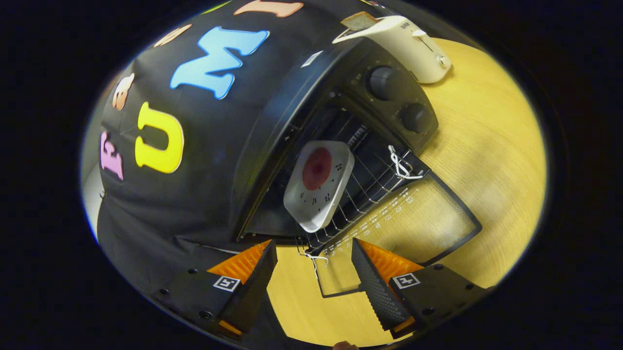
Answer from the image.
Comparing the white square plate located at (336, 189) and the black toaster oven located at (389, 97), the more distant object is the white square plate.
